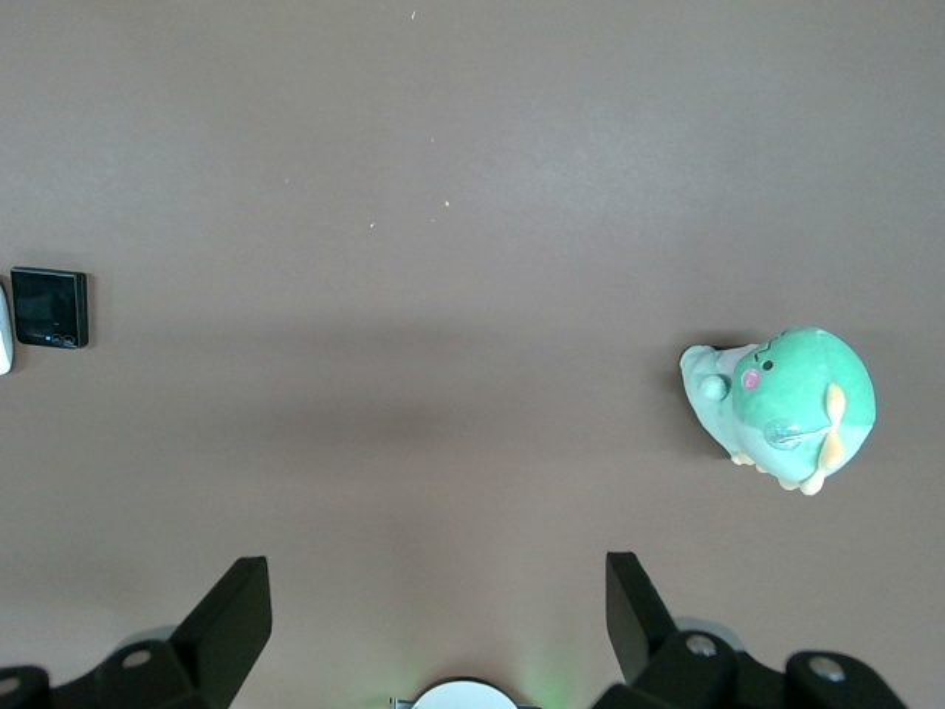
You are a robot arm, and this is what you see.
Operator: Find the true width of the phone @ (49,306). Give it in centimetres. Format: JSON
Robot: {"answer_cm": 8}
